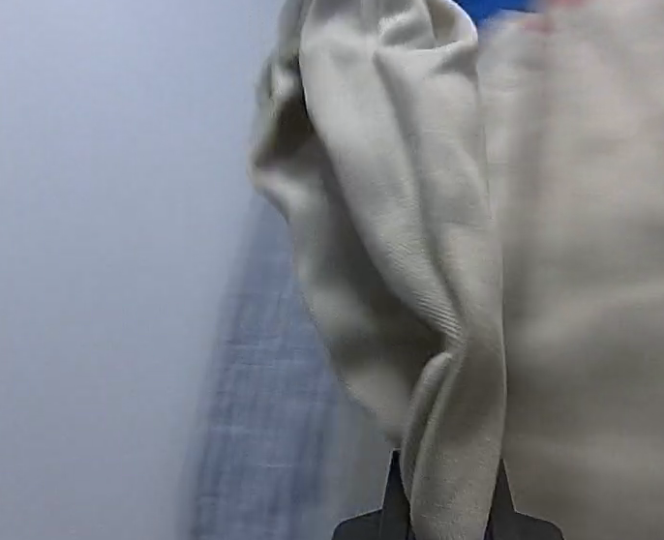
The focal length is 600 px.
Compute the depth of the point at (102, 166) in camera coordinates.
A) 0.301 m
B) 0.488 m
B
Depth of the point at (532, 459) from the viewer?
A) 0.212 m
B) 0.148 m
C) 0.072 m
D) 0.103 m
B
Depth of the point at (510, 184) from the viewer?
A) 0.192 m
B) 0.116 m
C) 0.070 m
A
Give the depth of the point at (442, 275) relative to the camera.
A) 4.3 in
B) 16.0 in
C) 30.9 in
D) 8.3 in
A
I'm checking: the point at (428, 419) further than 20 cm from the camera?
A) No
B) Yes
A
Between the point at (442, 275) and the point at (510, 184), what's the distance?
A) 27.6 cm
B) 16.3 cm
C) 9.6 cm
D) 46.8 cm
C
